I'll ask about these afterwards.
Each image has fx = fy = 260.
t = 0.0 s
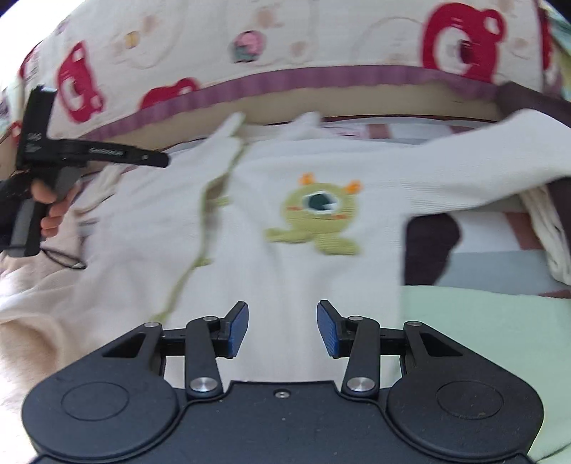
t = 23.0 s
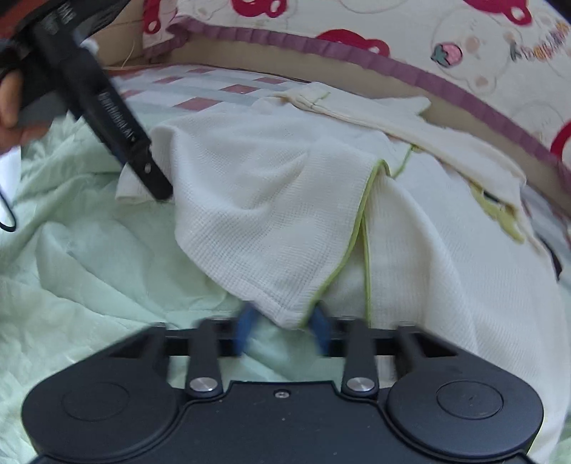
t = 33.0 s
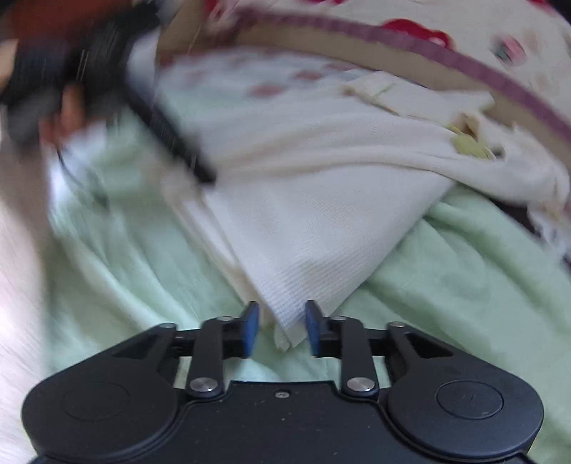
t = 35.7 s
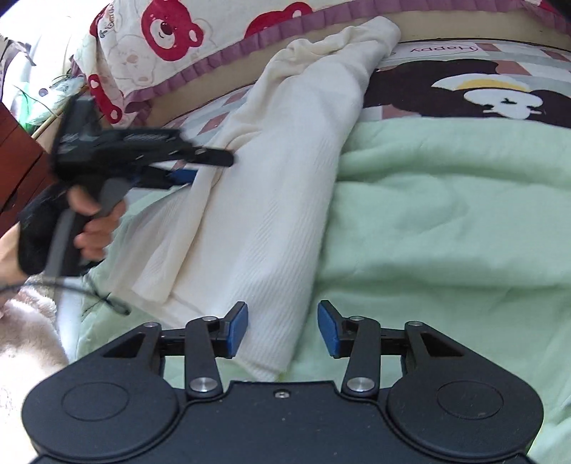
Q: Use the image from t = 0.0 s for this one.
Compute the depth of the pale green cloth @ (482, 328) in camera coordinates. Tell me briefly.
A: About 194 millimetres from the camera.
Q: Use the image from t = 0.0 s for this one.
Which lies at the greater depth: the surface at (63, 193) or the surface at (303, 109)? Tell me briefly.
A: The surface at (303, 109).
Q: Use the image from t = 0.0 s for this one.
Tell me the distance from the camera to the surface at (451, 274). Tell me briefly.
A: 255 millimetres from the camera.
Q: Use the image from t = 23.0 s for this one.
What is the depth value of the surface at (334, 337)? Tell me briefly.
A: 92 millimetres, roughly.
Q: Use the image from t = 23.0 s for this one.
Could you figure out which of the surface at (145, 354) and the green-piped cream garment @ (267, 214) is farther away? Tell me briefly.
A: The green-piped cream garment @ (267, 214) sits farther back.
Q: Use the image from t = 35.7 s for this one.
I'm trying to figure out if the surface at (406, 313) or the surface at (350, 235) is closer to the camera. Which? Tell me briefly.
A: The surface at (406, 313) is nearer.
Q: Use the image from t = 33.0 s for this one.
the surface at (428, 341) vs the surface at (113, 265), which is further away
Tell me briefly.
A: The surface at (113, 265) is more distant.
